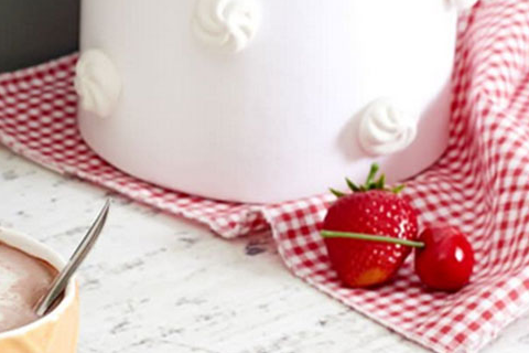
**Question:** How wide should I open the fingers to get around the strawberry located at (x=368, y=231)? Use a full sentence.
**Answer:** The physical width of the strawberry located at (x=368, y=231) comes out to 3.7 centimetres.

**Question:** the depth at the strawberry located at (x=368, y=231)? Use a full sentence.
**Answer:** In this image, the depth of the strawberry located at (x=368, y=231) is roughly 100.2 centimetres.

